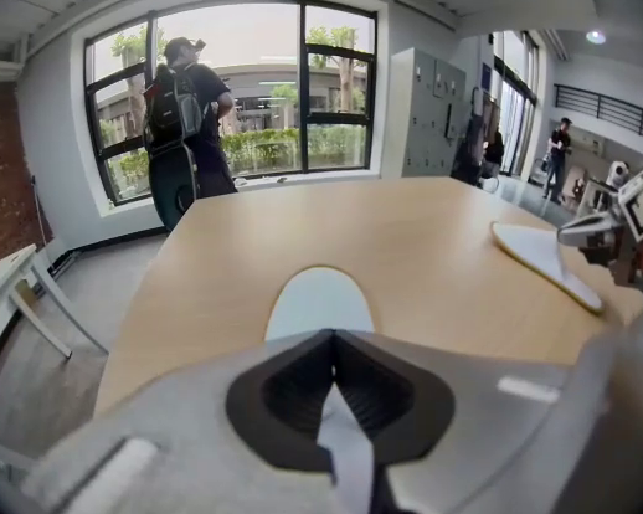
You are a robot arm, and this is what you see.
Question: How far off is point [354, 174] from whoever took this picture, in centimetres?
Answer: Approximately 213.1 cm

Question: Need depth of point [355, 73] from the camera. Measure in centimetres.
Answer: Approximately 159.9 cm

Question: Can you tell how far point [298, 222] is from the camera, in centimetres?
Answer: Approximately 35.4 cm

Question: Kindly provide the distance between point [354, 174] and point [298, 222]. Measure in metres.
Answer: Approximately 2.063 m

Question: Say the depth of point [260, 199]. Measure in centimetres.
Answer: Approximately 45.9 cm

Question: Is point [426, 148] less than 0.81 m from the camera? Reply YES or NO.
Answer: NO

